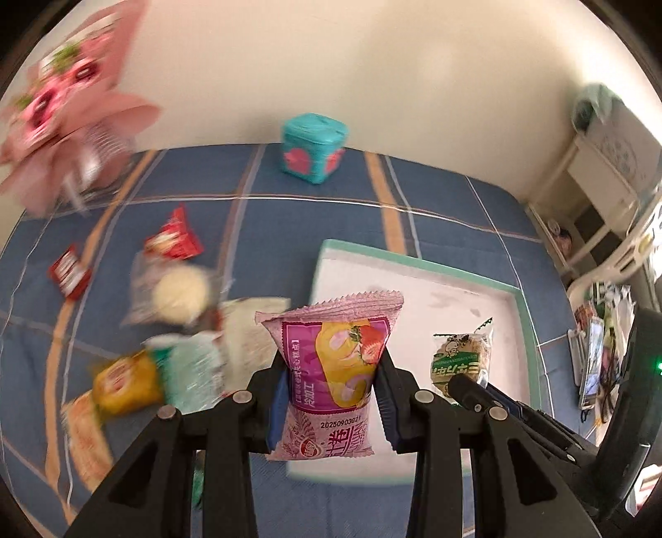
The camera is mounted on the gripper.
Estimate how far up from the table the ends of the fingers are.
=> The tips are 0.108 metres up.
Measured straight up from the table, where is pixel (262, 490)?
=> It's 0.000 metres up.
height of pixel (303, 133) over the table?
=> It's 0.077 metres up.
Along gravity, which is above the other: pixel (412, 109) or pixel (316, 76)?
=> Pixel (316, 76) is higher.
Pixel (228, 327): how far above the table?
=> It's 0.026 metres up.
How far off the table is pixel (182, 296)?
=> It's 0.040 metres up.
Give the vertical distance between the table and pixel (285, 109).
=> It's 0.066 metres up.
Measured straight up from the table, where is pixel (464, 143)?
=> Its height is 0.073 metres.
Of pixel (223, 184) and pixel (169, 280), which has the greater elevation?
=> It's pixel (169, 280).
